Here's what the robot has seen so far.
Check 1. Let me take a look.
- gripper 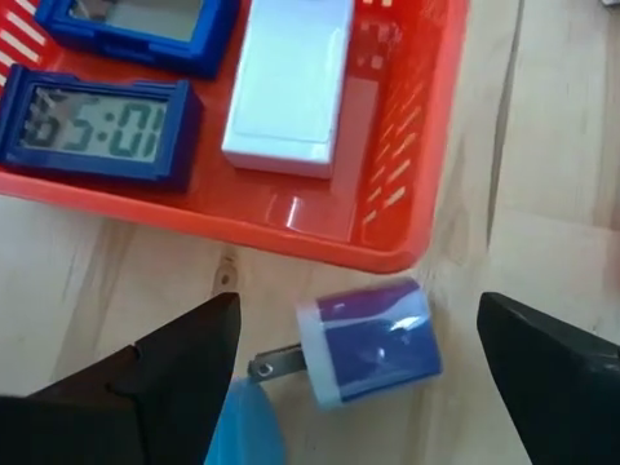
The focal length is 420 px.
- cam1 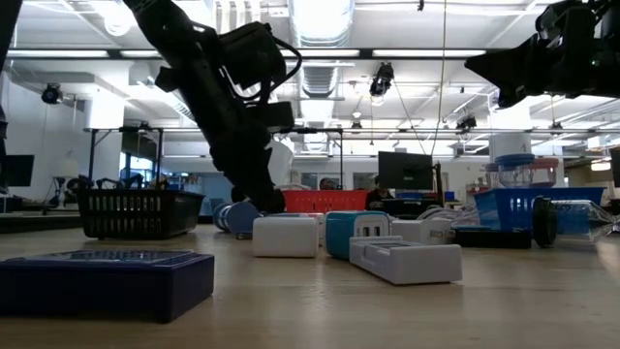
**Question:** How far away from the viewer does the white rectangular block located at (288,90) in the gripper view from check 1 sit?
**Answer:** approximately 5.2 inches

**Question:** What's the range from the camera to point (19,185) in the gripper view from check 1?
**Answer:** approximately 3.5 inches

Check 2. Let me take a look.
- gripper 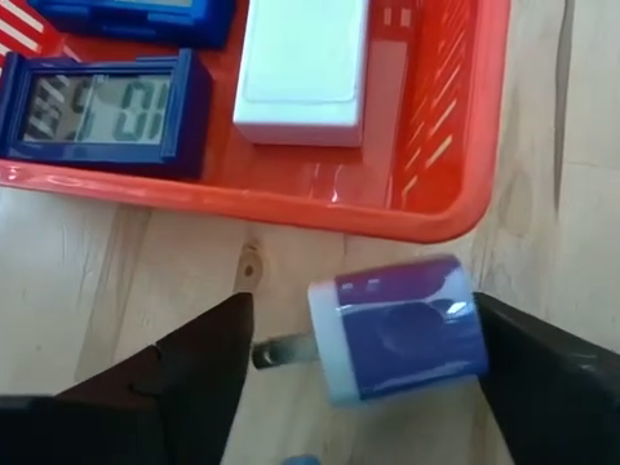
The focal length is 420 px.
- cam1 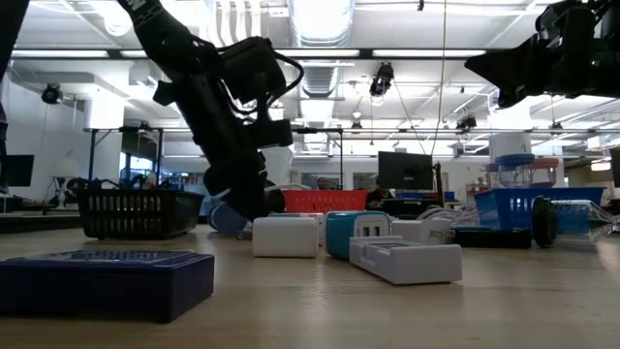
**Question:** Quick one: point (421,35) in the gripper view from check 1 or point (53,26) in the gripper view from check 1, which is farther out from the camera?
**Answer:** point (53,26) in the gripper view from check 1

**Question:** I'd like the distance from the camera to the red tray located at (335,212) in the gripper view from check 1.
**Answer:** approximately 5.5 inches

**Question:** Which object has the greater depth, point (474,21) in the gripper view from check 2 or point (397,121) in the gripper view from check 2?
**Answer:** point (397,121) in the gripper view from check 2

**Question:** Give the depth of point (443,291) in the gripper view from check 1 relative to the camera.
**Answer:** approximately 5.3 inches

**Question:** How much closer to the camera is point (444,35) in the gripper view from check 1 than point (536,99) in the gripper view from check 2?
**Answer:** 1.1 inches

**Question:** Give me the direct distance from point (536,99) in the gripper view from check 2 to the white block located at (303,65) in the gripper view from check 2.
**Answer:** approximately 2.7 inches

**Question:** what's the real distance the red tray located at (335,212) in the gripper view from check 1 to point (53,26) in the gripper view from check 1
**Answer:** approximately 4.6 inches

